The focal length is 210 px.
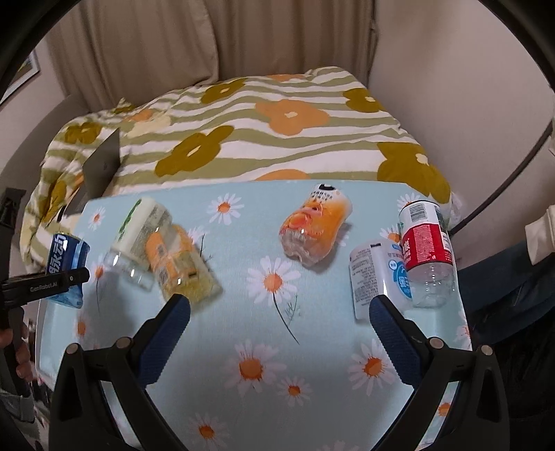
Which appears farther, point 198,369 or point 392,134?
point 392,134

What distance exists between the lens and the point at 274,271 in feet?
0.83

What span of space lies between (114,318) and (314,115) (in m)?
0.88

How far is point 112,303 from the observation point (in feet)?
0.76

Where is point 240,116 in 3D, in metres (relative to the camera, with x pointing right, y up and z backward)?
(-0.139, 0.448, -0.698)

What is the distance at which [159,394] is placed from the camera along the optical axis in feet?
0.57

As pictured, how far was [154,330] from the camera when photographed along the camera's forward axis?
0.07m

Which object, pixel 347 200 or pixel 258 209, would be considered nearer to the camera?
pixel 347 200

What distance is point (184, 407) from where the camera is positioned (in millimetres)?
167

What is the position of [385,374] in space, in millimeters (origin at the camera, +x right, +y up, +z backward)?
(121, -156, -180)

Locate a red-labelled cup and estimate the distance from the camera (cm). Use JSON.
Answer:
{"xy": [427, 253], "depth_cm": 19.5}

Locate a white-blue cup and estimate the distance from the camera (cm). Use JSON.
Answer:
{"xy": [378, 274], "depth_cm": 18.5}

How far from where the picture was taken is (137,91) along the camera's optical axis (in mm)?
1030

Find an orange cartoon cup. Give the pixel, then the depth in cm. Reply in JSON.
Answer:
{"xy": [312, 226], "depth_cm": 21.4}

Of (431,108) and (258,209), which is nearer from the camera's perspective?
(258,209)

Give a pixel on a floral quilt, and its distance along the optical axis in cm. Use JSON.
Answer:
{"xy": [277, 121], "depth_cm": 72.2}

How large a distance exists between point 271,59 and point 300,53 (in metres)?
0.20

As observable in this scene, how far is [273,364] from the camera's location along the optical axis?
0.649 ft

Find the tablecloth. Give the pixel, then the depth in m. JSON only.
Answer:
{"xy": [277, 364], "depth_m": 0.198}

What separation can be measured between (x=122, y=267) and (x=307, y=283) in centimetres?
23.3

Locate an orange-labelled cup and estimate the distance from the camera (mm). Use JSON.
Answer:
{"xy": [180, 267], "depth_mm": 198}

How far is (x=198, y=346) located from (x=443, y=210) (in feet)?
1.97

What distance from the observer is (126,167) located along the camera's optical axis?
0.69m
